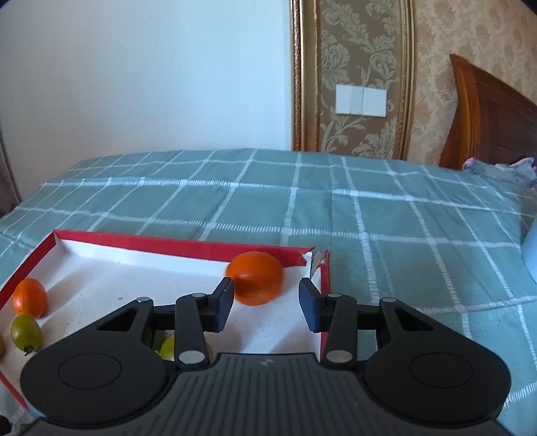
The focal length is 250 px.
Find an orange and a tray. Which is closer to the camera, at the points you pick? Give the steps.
Orange: pixel (256, 273), depth ≈ 17.3 cm
Tray: pixel (90, 274), depth ≈ 21.8 cm
Comparison: 17.3 < 21.8
Answer: orange
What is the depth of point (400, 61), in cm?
58.0
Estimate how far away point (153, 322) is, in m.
0.08
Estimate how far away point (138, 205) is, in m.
0.35
